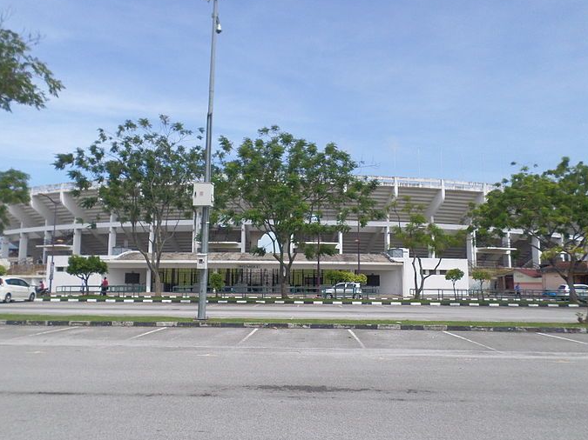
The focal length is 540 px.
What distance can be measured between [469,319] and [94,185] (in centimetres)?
4666

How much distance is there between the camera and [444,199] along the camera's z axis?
6127cm

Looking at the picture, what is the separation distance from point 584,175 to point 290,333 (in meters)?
30.7

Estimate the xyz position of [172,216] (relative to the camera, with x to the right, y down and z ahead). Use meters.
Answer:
(-13.60, -0.44, 60.02)

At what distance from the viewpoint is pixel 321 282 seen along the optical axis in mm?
52781

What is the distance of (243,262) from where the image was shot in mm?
50401

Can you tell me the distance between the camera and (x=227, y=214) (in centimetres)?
3498

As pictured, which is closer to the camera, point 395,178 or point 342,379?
point 342,379

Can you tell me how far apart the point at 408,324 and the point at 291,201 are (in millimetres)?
16718

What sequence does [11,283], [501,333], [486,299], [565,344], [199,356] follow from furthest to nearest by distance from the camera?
[486,299] > [11,283] > [501,333] > [565,344] > [199,356]

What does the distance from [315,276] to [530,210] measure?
22853 mm

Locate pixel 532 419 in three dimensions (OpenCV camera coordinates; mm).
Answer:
(2628, 2202, 6117)

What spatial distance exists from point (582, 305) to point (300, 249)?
17999 millimetres

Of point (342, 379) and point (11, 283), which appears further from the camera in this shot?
point (11, 283)

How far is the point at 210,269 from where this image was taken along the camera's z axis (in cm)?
5297

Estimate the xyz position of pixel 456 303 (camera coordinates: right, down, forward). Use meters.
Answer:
(10.91, 5.63, 36.86)

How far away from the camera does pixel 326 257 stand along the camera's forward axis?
173 feet

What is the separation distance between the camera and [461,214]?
209 feet

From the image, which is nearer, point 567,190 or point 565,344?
point 565,344

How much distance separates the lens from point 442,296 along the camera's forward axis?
150 feet

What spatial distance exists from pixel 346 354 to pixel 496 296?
38106mm

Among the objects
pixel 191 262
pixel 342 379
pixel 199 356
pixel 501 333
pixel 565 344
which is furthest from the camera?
pixel 191 262

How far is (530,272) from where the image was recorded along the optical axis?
2085 inches
